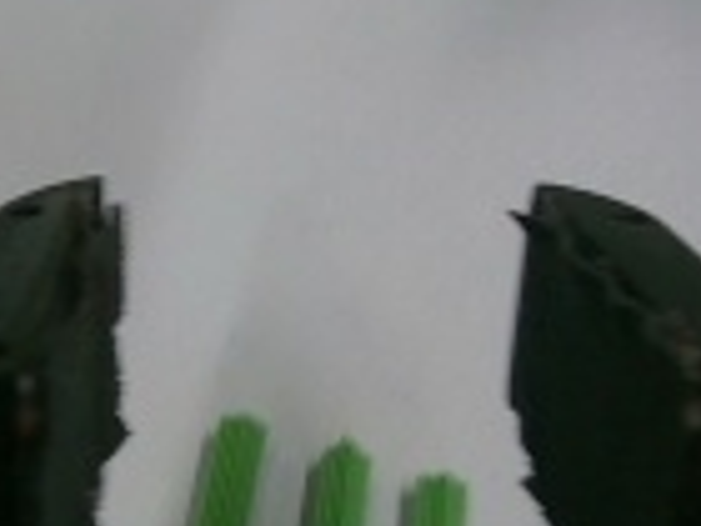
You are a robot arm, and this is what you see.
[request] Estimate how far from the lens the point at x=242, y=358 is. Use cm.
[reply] Around 16.2 cm.
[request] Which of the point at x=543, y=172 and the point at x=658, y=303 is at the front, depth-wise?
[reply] The point at x=658, y=303 is closest.
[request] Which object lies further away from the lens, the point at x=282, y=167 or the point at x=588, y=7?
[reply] The point at x=588, y=7 is the farther one.
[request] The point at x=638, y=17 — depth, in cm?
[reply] I'd estimate 22.6 cm.
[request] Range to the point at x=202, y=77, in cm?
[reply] Maybe 19.3 cm.
